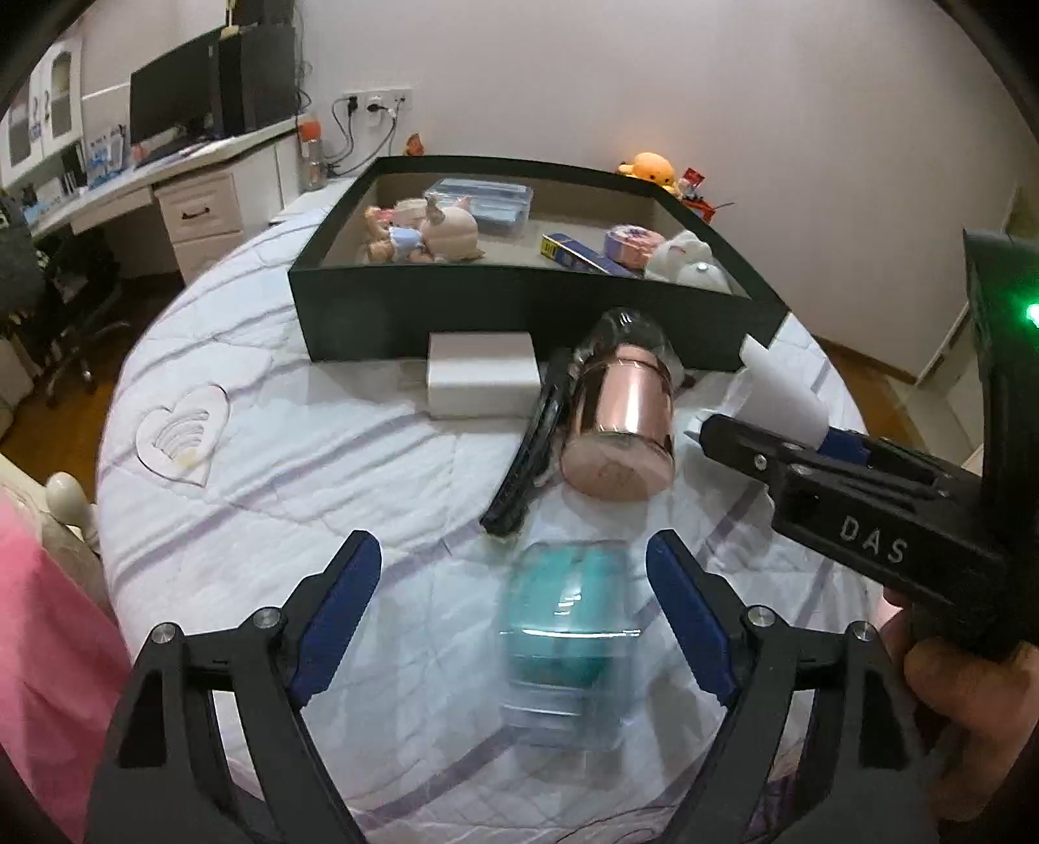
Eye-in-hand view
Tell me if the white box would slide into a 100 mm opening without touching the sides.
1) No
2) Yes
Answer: 2
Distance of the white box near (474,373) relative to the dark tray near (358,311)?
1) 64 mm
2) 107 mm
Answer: 1
